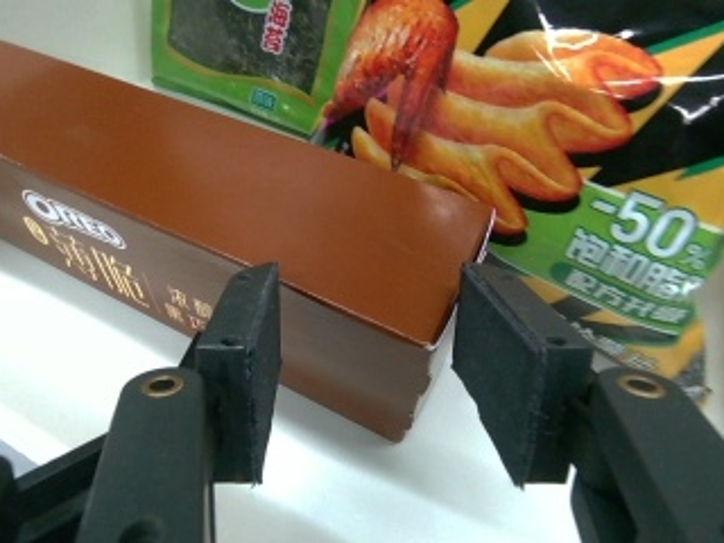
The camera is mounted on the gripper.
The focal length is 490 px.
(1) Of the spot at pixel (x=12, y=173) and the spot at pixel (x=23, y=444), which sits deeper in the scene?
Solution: The spot at pixel (x=12, y=173).
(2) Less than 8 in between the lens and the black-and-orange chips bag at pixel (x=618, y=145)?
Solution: Yes.
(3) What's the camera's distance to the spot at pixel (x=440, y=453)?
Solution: ~5.5 in.
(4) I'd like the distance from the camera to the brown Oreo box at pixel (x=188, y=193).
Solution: ~5.0 in.
